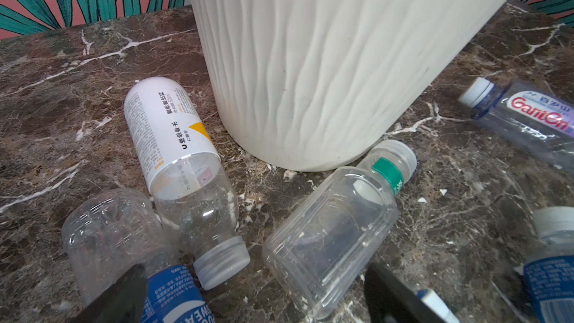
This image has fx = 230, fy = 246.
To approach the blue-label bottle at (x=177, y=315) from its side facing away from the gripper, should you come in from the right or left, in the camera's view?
left
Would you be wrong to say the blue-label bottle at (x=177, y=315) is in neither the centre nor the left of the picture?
yes
